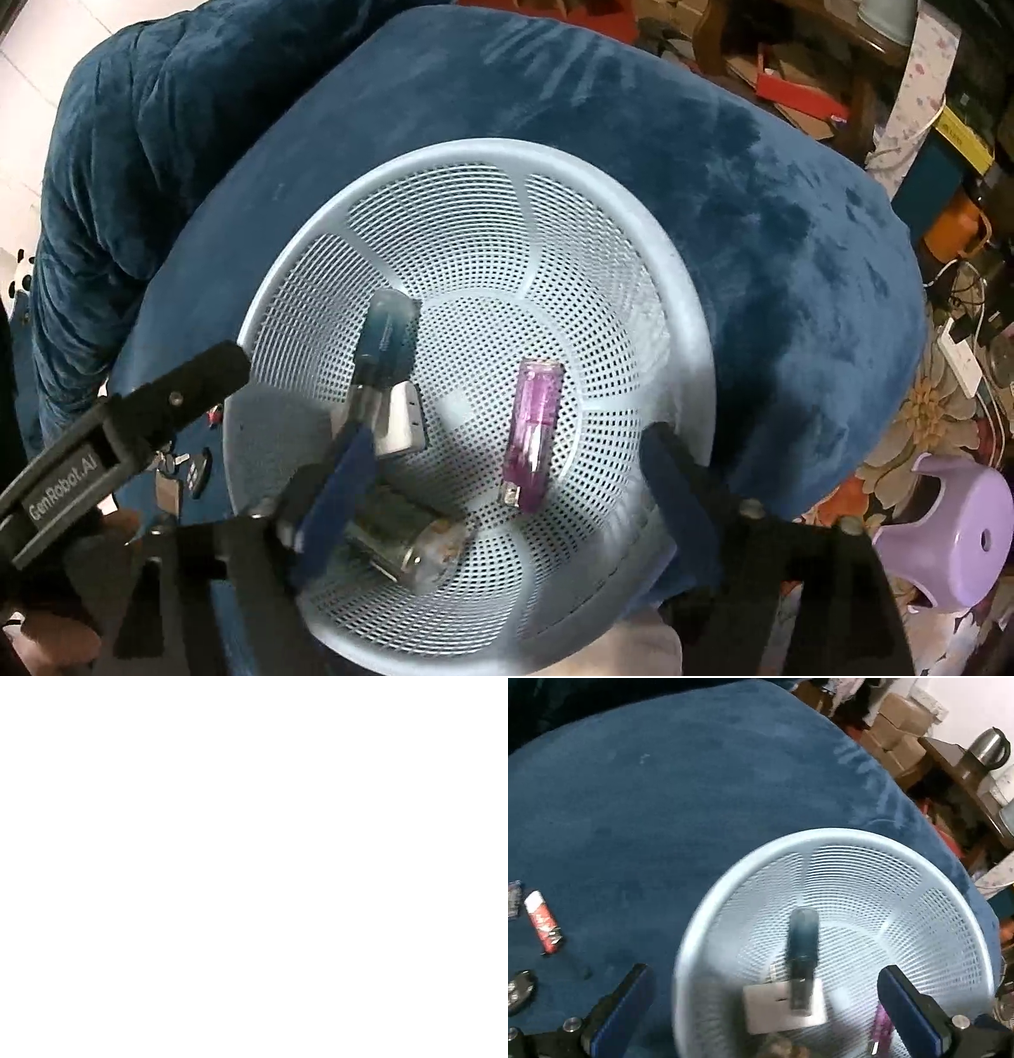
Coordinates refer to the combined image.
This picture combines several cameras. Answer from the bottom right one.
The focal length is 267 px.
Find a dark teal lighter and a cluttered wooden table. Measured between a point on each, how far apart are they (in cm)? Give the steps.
Dark teal lighter: pixel (803, 949), depth ≈ 20.7 cm
Cluttered wooden table: pixel (952, 755), depth ≈ 78.9 cm
Offset across the image ≈ 94.0 cm
Depth offset = 78.9 - 20.7 = 58.2 cm
Distance = √(offset across the image² + depth offset²) = √(94.0² + 58.2²) = 110.6 cm
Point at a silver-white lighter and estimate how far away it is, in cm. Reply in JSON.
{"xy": [784, 1005], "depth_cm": 19.6}
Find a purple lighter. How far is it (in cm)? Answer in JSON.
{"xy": [881, 1029], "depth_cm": 20.3}
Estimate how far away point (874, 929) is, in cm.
25.6
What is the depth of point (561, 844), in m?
0.250
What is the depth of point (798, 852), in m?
0.206
